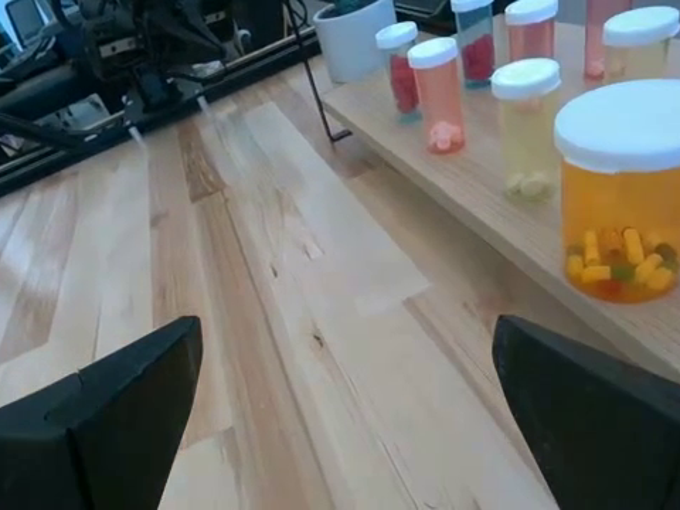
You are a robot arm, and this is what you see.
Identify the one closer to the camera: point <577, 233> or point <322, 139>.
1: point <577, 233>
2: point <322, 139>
1
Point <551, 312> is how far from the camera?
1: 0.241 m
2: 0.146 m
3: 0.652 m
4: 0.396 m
1
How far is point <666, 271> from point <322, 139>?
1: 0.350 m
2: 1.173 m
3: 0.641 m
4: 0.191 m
1
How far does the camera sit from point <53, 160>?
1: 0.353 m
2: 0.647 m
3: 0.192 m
2
